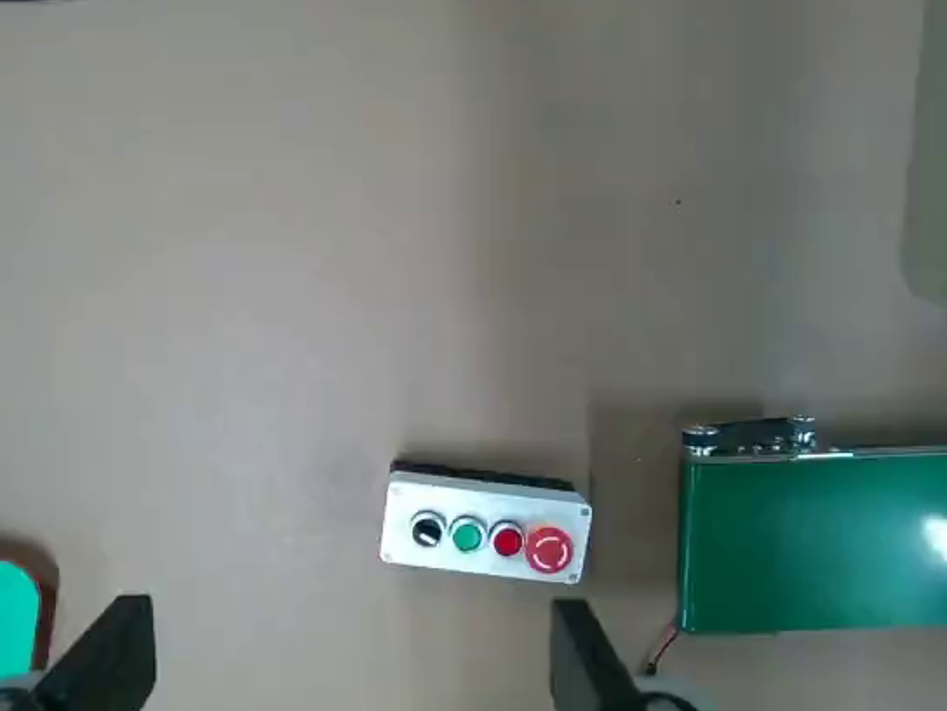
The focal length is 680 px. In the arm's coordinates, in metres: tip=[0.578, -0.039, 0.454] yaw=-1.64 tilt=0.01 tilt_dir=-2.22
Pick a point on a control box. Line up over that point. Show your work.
Control box: at (453, 520)
Going straight down, the gripper lands at: (386, 377)
Gap right in the picture ≈ 0.056 m
Gap up in the picture ≈ -0.110 m
Picture right, in the arm's axes = (cos(yaw), sin(yaw)) = (cos(-1.64), sin(-1.64)) = (-0.069, -0.998)
Picture up, in the arm's axes = (-sin(yaw), cos(yaw)) = (0.998, -0.069)
Move = gap right · picture right + gap up · picture up = 0.056 · (-0.069, -0.998) + (-0.110) · (0.998, -0.069) = (-0.114, -0.048) m
New position = tip + move = (0.578, -0.039) + (-0.114, -0.048) = (0.464, -0.087) m
Length of the move = √((-0.114)² + (-0.048)²) = 0.124 m
Lined up before moving (within 0.02 m)? 0.124 ≥ 0.02, so no
